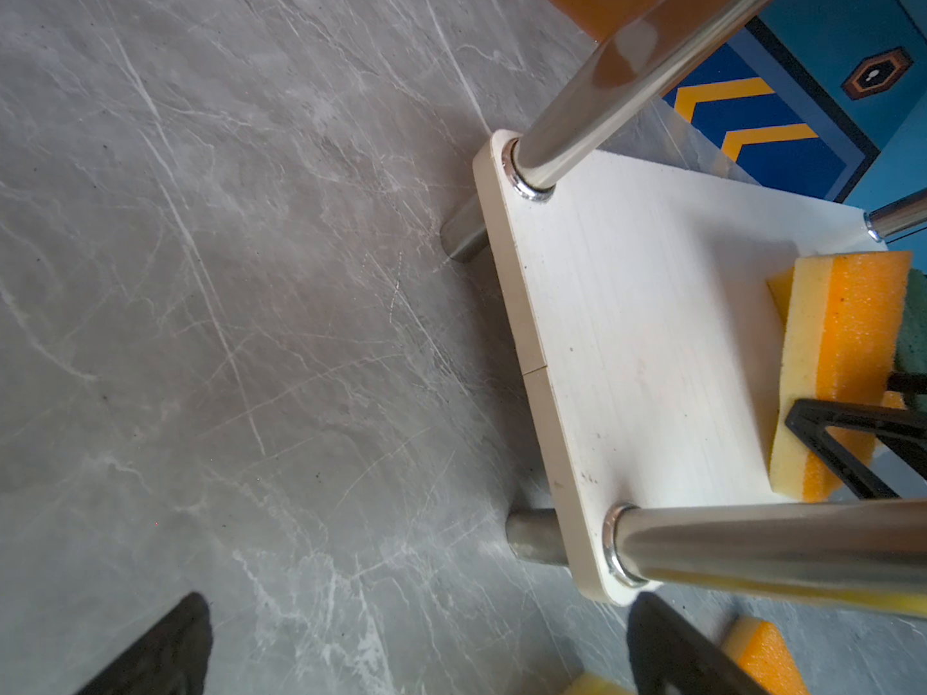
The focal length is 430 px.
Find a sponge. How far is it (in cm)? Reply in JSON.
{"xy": [846, 303], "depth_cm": 23.0}
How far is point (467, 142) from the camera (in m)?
0.29
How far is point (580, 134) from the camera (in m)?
0.17
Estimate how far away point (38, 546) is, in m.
0.14
